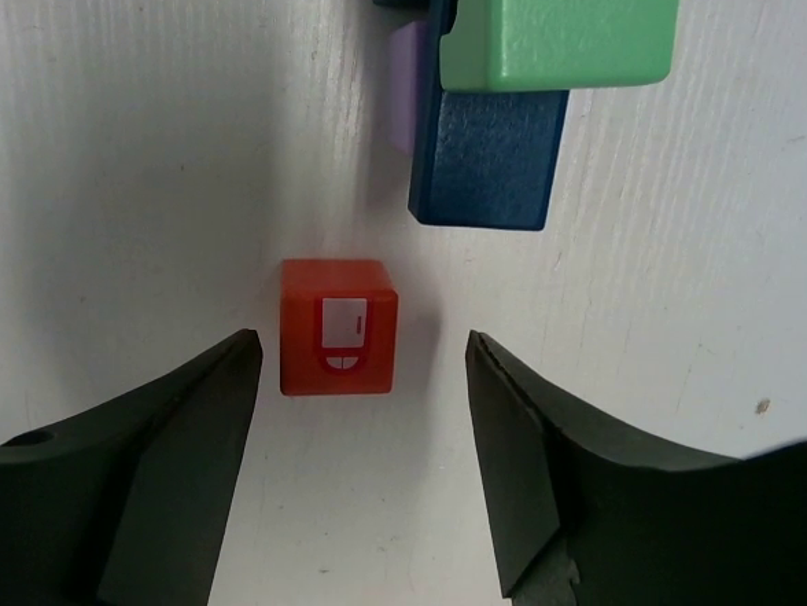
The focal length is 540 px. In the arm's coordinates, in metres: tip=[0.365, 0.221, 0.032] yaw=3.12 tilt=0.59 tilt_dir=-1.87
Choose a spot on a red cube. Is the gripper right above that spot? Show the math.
Red cube: at (338, 327)
Going straight down, the gripper lands at: (361, 344)
Gap right in the picture ≈ -0.007 m
Gap up in the picture ≈ 0.009 m
Picture right, in the arm's axes = (cos(yaw), sin(yaw)) = (cos(3.12), sin(3.12)) = (-1.000, 0.022)
Picture up, in the arm's axes = (-sin(yaw), cos(yaw)) = (-0.022, -1.000)
Move = gap right × picture right + gap up × picture up = -0.007 × (-1.000, 0.022) + 0.009 × (-0.022, -1.000) = (0.007, -0.009) m
New position = tip + move = (0.365, 0.221) + (0.007, -0.009) = (0.372, 0.212) m
Length of the move = √(0.007² + (-0.009)²) = 0.011 m
Lined up (within 0.02 m)? 0.011 < 0.02, so yes
